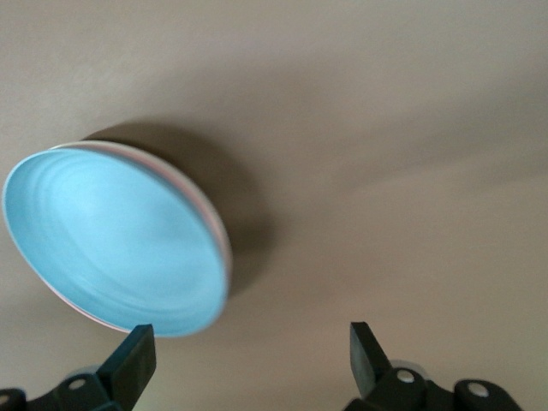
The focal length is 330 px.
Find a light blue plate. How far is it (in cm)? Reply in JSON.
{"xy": [111, 245], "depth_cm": 30.3}
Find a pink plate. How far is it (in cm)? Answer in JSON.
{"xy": [204, 204], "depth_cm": 25.9}
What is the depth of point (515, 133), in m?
0.23
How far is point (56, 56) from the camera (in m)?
0.25
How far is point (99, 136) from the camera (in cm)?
27.5
